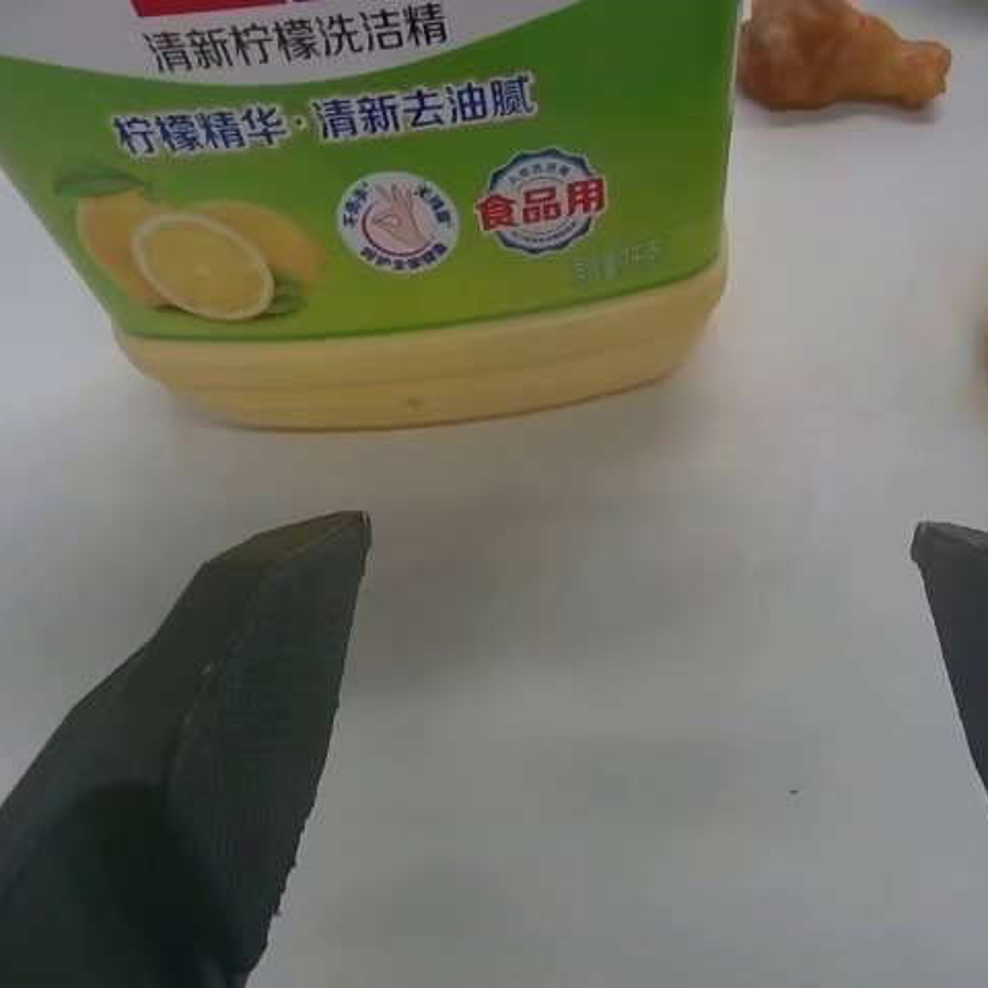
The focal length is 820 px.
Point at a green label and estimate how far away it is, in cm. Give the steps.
Pixel: (402, 165)
Endpoints: (5, 169), (723, 169)
Size in the image = 723 - 5 = 718 px
Actual size ≈ 12.7 cm
Distance from the camera = focal length × actual size / size in the image = 820 × 12.7 / 718 = 14.5 cm
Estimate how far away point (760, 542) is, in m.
0.183
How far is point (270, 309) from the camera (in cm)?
16.3
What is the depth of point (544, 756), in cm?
15.2
